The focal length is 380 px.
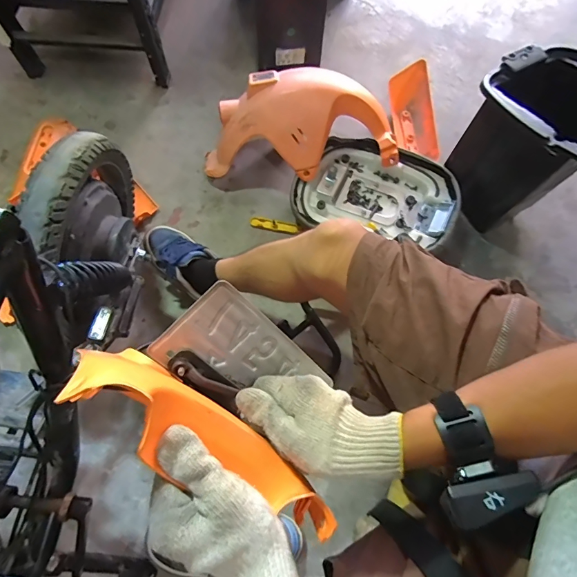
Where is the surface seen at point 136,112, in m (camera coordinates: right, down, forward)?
(-0.404, -0.469, 1.021)

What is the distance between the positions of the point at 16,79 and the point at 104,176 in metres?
0.64

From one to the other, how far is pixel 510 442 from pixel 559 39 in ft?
5.15

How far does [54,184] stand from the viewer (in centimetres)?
52.0

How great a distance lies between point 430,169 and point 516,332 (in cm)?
55.4

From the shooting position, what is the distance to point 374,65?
1.08m

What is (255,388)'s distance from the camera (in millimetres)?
347

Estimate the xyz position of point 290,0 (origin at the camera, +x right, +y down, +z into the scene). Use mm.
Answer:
(4, -660, 880)

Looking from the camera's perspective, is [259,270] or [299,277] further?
[259,270]

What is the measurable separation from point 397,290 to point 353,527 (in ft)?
1.66

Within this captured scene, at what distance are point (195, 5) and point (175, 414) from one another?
1.22 meters

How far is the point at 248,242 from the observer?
34.52 inches

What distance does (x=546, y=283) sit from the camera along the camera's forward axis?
869mm

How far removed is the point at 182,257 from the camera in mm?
757

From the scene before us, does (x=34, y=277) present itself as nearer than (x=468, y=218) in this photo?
Yes

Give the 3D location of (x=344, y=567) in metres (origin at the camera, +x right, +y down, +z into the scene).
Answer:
(0.057, 0.288, 0.396)

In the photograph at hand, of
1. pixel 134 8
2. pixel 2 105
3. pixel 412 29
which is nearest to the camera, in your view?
pixel 134 8

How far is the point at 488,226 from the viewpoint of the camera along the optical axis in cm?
87.5

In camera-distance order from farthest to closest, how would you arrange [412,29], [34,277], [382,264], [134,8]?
[412,29] > [134,8] > [382,264] > [34,277]

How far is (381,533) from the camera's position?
429mm

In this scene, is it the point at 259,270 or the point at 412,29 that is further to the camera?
the point at 412,29

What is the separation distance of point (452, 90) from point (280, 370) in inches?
40.72

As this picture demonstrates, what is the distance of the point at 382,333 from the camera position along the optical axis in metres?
0.43
